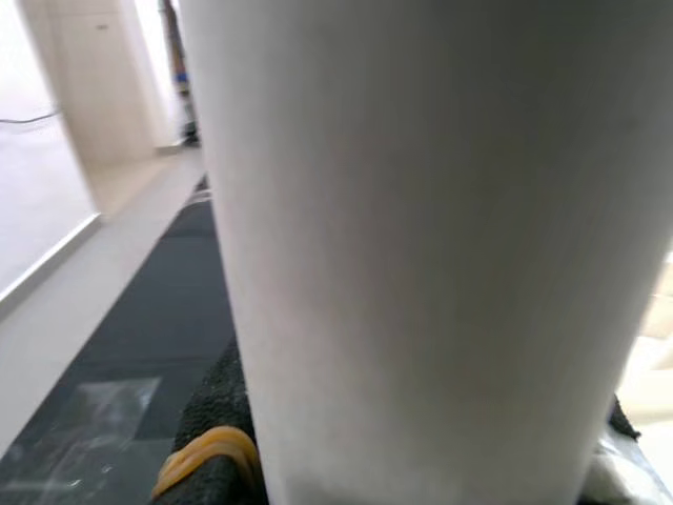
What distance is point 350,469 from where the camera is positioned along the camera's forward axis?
0.198 feet

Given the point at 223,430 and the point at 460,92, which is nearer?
the point at 460,92

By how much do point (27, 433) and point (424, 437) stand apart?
0.386 metres

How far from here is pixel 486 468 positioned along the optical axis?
5.6 cm

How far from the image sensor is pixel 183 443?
62mm

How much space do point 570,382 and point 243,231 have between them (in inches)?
1.69

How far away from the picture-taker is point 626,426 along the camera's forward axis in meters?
0.066

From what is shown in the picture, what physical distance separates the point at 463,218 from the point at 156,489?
55 millimetres

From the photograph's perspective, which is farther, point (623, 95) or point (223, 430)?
point (223, 430)

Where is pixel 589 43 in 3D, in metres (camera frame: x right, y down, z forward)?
(0.021, -0.017, 0.036)

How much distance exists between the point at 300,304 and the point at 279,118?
0.068ft

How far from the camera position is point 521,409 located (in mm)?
51

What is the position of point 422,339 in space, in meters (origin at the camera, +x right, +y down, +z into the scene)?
(0.010, 0.010, 0.048)

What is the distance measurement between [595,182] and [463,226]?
0.51 inches

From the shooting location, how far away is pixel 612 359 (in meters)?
0.052

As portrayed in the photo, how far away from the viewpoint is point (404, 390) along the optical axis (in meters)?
0.052

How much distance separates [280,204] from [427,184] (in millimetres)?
15

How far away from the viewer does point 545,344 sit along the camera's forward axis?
0.047 metres

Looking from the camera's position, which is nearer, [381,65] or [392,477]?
[381,65]

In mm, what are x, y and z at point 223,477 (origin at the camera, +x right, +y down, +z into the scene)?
(-16, 33, 61)

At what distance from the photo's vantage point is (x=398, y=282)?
0.148 ft
